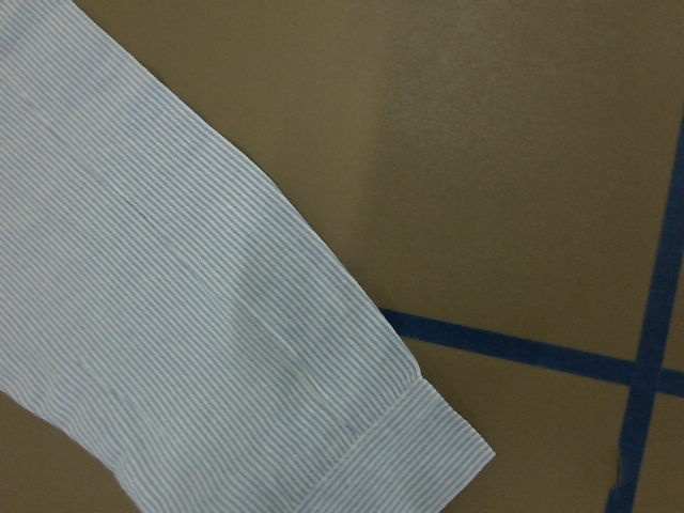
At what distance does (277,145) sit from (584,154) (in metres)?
0.13

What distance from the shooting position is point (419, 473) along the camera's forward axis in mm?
202

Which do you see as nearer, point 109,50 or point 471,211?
point 471,211

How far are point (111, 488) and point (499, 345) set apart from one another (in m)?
0.18

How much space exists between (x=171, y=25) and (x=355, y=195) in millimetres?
118

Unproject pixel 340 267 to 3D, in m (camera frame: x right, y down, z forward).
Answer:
(-0.001, 0.005, 0.212)

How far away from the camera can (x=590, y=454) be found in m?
0.20

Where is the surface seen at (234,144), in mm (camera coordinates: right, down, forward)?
(-49, -50, 222)

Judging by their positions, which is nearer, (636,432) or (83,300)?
(636,432)

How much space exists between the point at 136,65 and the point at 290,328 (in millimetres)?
142

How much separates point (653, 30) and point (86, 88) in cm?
25.2

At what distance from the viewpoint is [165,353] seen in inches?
8.61

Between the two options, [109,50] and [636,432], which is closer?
[636,432]

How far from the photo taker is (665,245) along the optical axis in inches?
7.82

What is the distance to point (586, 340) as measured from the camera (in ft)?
0.66

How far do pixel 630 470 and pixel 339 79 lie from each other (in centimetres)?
20.1

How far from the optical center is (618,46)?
206mm

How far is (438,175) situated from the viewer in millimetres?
211

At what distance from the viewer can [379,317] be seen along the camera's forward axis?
207mm

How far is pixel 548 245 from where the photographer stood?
8.03 inches

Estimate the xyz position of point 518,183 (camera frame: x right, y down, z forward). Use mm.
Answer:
(73, -30, 207)
